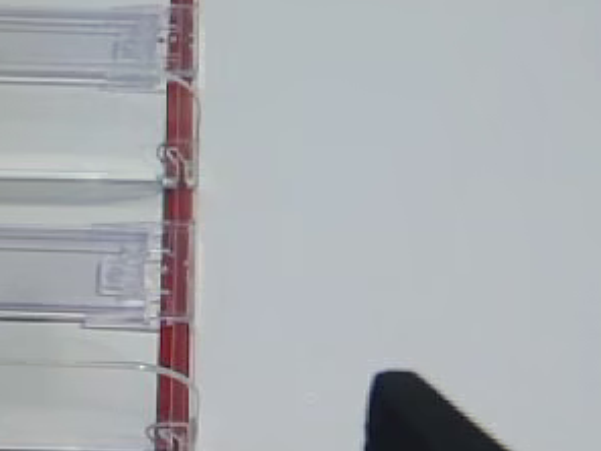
Of the spot at pixel (392,413) and the red strip at (177,163), the one in front from the camera's view is the spot at pixel (392,413).
Measured from the camera, the spot at pixel (185,100) is 0.382 meters away.
The distance between the camera and the spot at pixel (199,94) comes out to 0.385 meters.
From the lens, the spot at pixel (561,17) is about 0.433 meters away.
When the spot at pixel (31,5) and the spot at pixel (319,263) are compared by camera distance, the farther is the spot at pixel (31,5).
As far as I can tell, the spot at pixel (51,25) is 0.397 meters from the camera.
